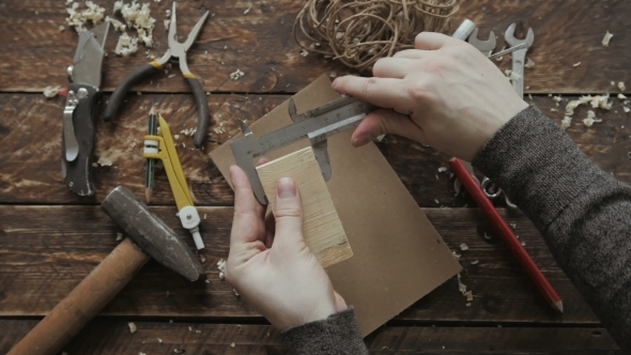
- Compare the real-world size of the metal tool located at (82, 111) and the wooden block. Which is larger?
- the metal tool
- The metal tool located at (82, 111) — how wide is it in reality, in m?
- 0.028 meters
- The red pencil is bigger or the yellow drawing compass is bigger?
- the red pencil
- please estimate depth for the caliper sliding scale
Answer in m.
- 0.623 meters
